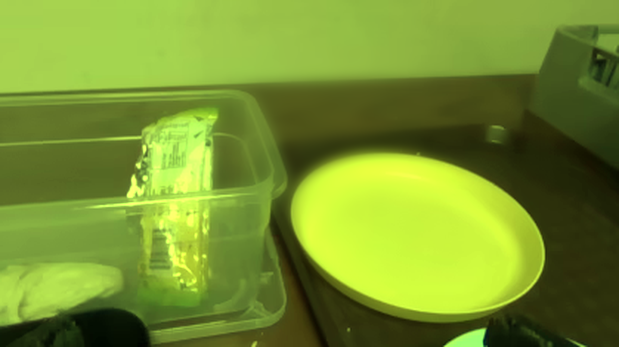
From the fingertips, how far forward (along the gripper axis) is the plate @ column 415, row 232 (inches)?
approximately 9.6 inches
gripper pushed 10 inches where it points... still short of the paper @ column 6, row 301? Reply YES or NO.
NO
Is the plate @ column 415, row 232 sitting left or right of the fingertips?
right
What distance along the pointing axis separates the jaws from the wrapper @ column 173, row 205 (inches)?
approximately 5.4 inches
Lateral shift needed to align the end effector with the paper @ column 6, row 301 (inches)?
left: 5.7 inches
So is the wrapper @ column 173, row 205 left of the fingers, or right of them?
left
